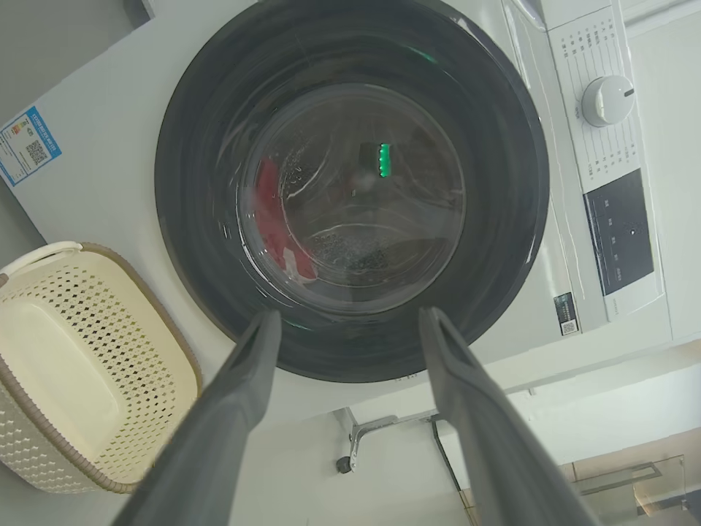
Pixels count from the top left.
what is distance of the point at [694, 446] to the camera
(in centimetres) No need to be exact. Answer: roughly 304 cm
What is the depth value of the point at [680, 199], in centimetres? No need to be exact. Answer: roughly 100 cm
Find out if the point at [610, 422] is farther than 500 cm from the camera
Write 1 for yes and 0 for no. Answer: 0
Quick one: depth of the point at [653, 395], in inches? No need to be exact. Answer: roughly 115 in
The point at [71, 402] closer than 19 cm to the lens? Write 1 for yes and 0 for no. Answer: 0
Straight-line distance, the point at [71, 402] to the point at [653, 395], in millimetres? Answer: roughly 3933 mm
